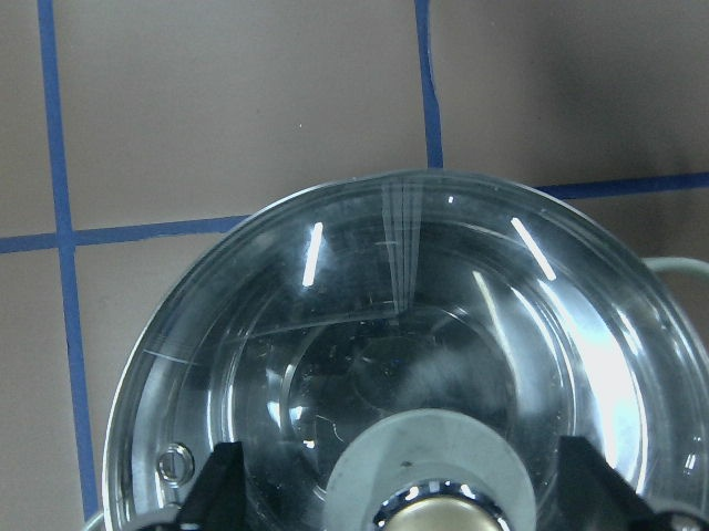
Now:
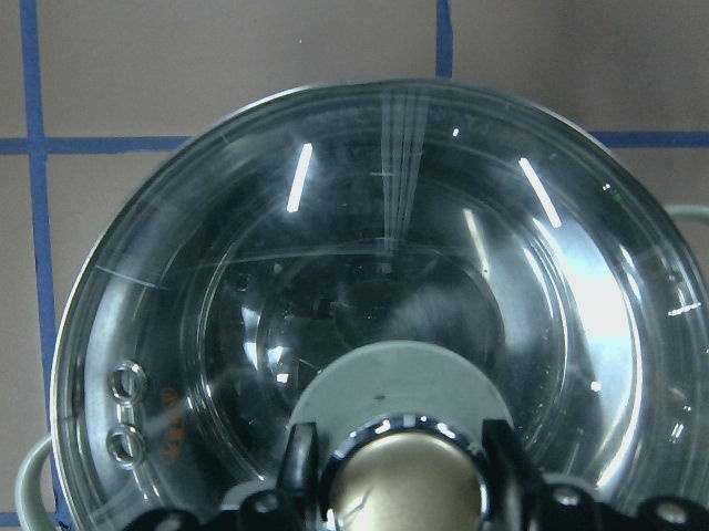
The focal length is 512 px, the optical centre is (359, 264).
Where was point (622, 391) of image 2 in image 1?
[627, 436]
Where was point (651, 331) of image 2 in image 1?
[650, 381]
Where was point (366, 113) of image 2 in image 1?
[367, 201]
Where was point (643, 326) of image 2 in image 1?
[641, 378]
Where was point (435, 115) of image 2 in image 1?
[430, 197]
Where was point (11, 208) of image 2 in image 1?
[43, 298]
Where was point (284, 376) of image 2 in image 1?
[311, 443]
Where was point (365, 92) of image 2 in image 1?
[362, 183]
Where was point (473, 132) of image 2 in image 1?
[466, 210]
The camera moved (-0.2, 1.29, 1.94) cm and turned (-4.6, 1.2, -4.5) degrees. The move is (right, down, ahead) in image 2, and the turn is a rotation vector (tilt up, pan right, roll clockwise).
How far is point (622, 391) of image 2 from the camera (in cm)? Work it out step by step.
In image 1: (627, 436)
Lens distortion: small
With the camera's turn undone = (627, 436) rotated by (4.6, -1.2, 4.5) degrees = (595, 409)
Parallax in x = 595 - 622 = -27 px
Pixels from centre = 595 - 359 = 236 px
Depth = (focal length · move right - pixels from centre · move ahead) / parallax = (512 · (-0.2) - 236 · 1.94) / (-27) = (-102.4 - 457.84) / (-27) = -560.24 / (-27) = 20.7 cm
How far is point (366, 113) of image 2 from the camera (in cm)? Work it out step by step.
In image 1: (367, 201)
Lens distortion: small
With the camera's turn undone = (367, 201) rotated by (4.6, -1.2, 4.5) degrees = (363, 159)
Parallax in y = 159 - 113 = 46 px
Pixels from centre = 159 - 264 = -105 px
Depth = (focal length · move down - pixels from centre · move ahead) / parallax = (512 · 1.29 - (-105) · 1.94) / 46 = (660.48 - (-203.7)) / 46 = 864.18 / 46 = 18.8 cm
